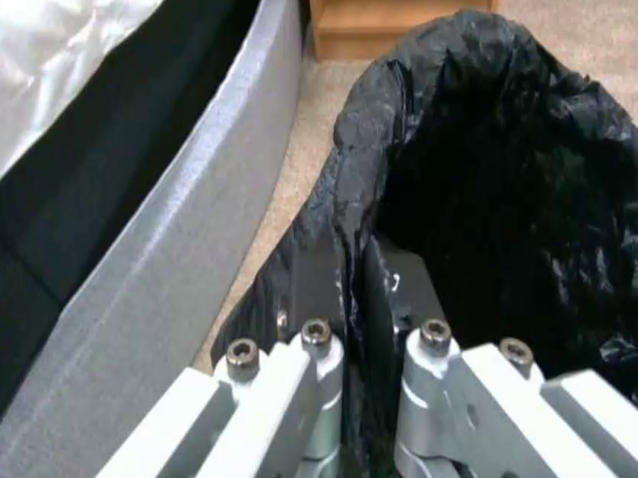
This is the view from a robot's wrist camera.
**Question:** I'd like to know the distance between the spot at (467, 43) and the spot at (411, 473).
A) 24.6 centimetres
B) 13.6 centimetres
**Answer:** B

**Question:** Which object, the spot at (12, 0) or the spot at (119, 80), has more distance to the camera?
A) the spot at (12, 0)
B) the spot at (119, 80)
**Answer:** B

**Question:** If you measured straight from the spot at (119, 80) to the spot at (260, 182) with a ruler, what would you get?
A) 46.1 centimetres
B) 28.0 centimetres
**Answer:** B

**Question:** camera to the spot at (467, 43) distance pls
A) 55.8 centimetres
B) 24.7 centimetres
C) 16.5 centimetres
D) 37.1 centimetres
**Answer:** C

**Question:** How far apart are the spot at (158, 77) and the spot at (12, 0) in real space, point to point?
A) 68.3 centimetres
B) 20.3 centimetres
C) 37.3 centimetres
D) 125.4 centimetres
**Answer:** B

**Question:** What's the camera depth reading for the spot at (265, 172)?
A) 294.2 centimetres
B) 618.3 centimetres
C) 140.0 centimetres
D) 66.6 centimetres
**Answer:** D

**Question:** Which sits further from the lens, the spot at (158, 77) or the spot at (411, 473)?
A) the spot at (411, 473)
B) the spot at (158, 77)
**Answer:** B

